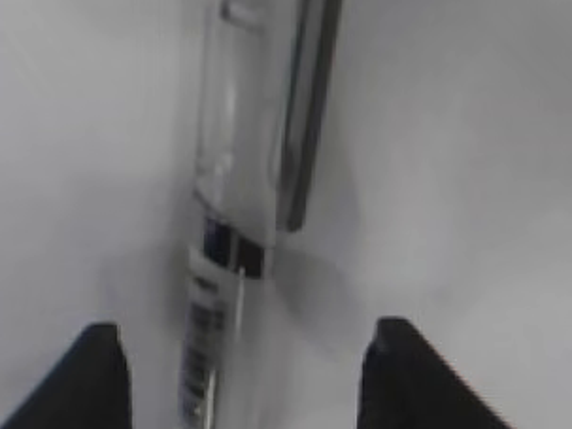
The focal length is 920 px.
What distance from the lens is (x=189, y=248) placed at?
0.116 metres

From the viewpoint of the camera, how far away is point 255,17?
10.2 centimetres

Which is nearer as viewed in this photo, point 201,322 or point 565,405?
point 201,322

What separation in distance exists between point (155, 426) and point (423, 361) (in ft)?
0.165

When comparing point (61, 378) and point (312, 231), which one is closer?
point (61, 378)

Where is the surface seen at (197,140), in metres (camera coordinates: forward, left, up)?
(0.116, 0.011, 0.009)

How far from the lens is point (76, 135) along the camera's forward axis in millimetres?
116

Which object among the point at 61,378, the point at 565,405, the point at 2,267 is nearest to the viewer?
the point at 61,378

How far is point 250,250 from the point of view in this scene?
114 mm

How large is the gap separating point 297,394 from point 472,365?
0.026m

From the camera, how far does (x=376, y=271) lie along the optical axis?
130 millimetres

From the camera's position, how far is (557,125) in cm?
12.2

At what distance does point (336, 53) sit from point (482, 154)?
0.024 meters

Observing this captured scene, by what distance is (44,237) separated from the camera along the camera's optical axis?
0.122 m

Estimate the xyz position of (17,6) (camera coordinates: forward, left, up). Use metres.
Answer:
(0.107, 0.032, 0.024)

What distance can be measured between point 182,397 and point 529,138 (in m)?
0.058

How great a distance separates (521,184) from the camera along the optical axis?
0.411 feet

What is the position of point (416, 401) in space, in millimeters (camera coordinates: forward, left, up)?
(96, -13, -19)

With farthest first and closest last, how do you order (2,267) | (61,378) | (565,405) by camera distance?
(565,405), (2,267), (61,378)

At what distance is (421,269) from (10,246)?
56 millimetres

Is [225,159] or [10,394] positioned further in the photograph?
[10,394]

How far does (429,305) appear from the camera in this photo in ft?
0.438

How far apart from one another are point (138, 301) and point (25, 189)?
2.2cm
